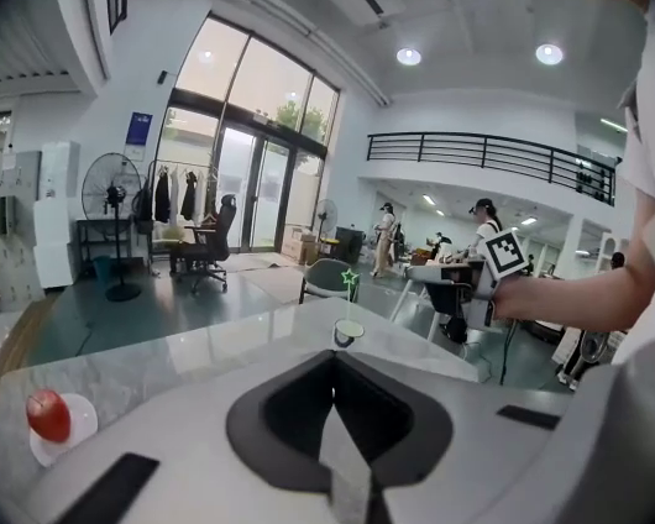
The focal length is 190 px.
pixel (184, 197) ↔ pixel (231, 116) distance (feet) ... 5.5
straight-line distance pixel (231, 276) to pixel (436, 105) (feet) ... 20.1
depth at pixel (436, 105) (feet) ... 11.7
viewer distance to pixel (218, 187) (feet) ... 9.6
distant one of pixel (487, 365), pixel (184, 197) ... pixel (184, 197)
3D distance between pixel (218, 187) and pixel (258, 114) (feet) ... 5.2
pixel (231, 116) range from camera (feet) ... 8.5
